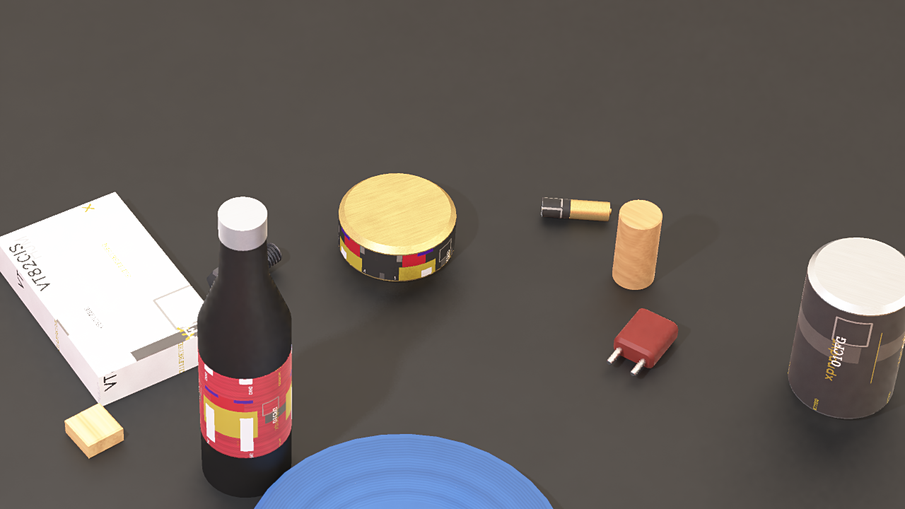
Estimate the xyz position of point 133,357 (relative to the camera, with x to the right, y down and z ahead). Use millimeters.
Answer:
(-217, 70, 1812)

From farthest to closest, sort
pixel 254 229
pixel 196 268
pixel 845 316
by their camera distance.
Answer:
pixel 196 268, pixel 845 316, pixel 254 229

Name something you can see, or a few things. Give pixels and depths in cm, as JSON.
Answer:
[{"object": "plug", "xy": [644, 339], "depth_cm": 186.4}, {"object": "battery", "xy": [575, 209], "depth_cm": 196.4}]

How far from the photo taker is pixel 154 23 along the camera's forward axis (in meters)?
2.114

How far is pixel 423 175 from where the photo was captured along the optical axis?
78.77 inches

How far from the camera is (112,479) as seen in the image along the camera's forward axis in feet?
5.820

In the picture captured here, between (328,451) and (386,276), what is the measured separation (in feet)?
0.596

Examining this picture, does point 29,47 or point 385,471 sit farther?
point 29,47

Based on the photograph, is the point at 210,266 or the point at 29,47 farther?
the point at 29,47

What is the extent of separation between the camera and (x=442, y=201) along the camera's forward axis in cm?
193.0

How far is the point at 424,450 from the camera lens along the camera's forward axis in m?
1.782

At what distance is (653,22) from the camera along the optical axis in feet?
7.029

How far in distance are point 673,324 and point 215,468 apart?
346 mm

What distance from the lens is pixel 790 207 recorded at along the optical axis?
78.46 inches

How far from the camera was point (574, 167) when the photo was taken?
6.608ft

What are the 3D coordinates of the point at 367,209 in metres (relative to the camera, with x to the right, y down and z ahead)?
(-0.061, -0.032, 1.921)

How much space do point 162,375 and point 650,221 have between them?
35.9 centimetres

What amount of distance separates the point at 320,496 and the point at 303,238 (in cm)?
25.7
